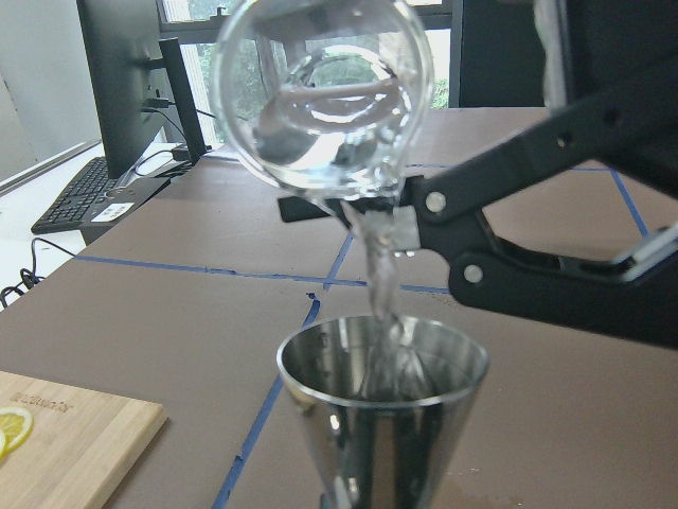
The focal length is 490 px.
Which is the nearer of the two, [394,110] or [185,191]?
[394,110]

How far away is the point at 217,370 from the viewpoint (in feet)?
1.660

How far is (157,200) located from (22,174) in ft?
2.402

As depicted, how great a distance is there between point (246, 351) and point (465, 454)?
24.7 centimetres

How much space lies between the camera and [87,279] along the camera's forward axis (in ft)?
2.224

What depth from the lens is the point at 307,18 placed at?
0.161 meters

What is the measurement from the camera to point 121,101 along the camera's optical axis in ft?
3.011

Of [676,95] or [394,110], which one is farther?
[394,110]

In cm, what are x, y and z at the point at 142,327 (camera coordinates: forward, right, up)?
(57.8, -23.1, -8.2)

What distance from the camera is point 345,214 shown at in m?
0.186

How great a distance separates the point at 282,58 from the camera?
6.62 inches

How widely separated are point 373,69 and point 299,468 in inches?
13.16

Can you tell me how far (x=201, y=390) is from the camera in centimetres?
48.4

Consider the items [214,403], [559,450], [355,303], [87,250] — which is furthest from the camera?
[87,250]

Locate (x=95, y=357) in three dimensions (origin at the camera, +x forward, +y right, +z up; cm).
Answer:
(53.8, -26.7, -11.0)

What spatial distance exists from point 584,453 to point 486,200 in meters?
0.322

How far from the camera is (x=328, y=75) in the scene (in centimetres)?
17.1

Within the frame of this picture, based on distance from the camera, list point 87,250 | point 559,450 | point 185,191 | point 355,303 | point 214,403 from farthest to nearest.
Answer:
point 185,191 → point 87,250 → point 355,303 → point 214,403 → point 559,450

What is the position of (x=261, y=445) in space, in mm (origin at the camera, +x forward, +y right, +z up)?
(422, -67, -162)

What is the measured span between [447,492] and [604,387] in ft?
0.605

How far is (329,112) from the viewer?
172mm

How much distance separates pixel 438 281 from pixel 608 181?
16.20 inches

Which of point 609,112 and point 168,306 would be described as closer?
point 609,112
